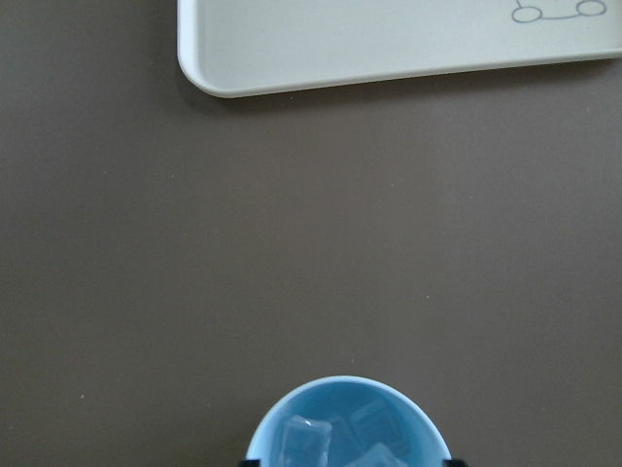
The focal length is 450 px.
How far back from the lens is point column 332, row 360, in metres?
0.251 m.
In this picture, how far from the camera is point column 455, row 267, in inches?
10.1 in.
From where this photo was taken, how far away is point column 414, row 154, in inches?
10.8 in.
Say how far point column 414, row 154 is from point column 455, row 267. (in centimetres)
7.3 cm.
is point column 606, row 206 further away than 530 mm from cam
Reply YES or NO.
NO.
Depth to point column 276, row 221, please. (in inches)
10.7 in.
